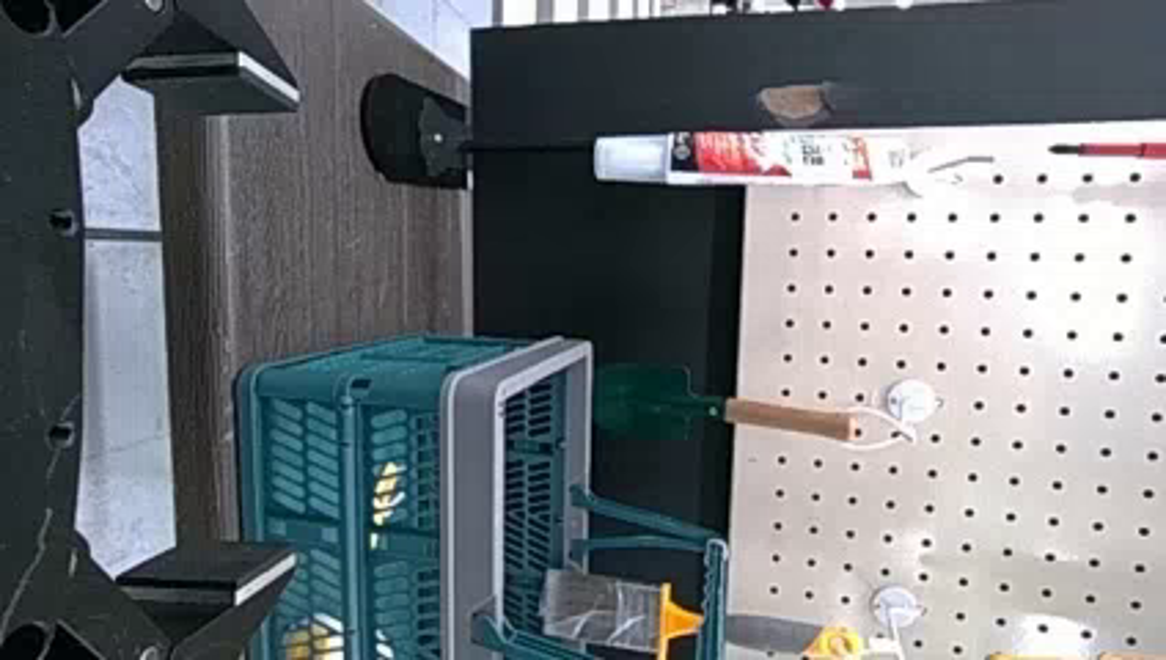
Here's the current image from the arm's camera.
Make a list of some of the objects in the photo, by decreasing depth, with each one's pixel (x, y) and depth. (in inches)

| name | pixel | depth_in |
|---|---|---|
| white hook | [897, 609] | 19.0 |
| green garden trowel | [658, 402] | 18.5 |
| white pegboard | [1027, 512] | 18.1 |
| teal plastic basket | [342, 449] | 12.5 |

